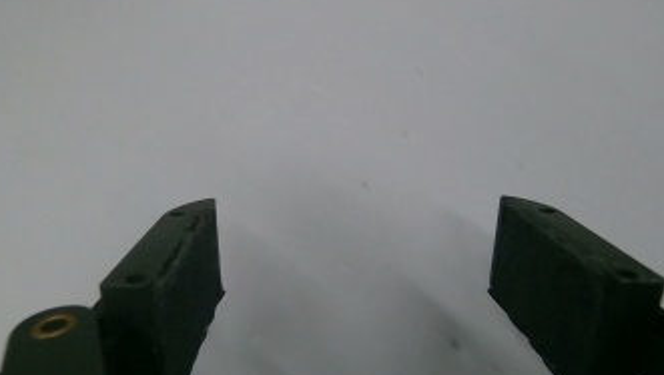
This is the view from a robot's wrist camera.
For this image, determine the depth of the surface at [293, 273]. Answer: about 14.0 centimetres
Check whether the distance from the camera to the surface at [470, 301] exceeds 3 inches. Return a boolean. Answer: true
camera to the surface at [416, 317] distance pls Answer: about 13.3 centimetres
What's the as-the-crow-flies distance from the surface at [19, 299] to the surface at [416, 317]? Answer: about 13.0 centimetres
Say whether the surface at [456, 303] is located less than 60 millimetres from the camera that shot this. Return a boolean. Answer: false
